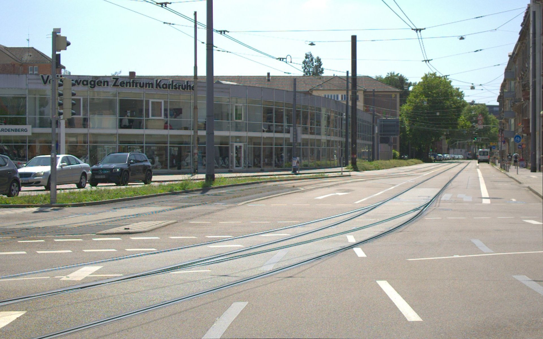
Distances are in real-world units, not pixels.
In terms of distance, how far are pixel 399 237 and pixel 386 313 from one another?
915 centimetres

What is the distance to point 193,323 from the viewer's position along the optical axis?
8.59 metres

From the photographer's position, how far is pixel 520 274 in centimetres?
1203

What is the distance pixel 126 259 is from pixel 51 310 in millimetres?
4603

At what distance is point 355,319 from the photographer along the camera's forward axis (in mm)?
8632

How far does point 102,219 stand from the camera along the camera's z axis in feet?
72.1

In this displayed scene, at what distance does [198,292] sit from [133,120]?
211 ft

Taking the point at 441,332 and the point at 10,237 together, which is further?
the point at 10,237

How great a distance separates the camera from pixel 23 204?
25.4m

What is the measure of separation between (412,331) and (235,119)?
7150 centimetres

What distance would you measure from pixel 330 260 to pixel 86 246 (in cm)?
432

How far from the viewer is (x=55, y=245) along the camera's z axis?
16.0 m

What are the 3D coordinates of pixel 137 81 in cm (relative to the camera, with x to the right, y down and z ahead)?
(-992, -631, 7264)

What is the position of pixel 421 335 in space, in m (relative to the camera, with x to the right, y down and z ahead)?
(1.21, 1.35, 7.76)

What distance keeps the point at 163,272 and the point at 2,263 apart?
2493 mm

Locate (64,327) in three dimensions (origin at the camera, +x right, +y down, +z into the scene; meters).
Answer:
(-1.79, 1.41, 8.48)

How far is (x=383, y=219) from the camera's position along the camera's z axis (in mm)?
23097

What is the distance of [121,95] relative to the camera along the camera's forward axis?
2879 inches

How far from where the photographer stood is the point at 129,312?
930 cm

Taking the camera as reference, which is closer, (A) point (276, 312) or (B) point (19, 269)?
(A) point (276, 312)

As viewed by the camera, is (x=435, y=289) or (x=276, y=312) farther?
(x=435, y=289)

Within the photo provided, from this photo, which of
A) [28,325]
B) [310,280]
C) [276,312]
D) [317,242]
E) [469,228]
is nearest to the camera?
[28,325]

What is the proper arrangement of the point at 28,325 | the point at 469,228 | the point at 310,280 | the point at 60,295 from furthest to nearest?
the point at 469,228 → the point at 310,280 → the point at 60,295 → the point at 28,325
